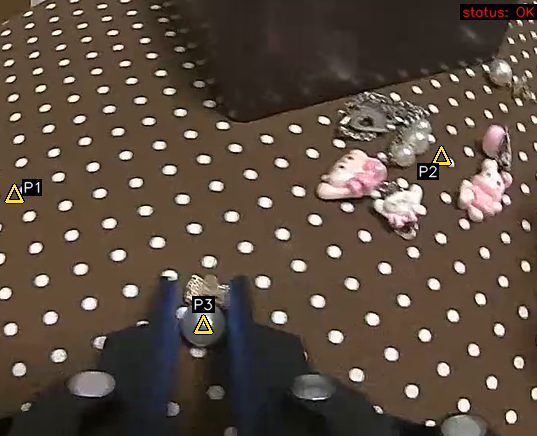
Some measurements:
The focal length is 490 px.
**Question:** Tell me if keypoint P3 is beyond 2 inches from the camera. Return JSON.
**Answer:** {"estimate": true}

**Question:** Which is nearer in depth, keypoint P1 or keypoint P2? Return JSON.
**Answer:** {"estimate": "keypoint P1"}

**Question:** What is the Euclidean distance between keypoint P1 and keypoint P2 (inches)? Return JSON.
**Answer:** {"estimate_in": 5.9}

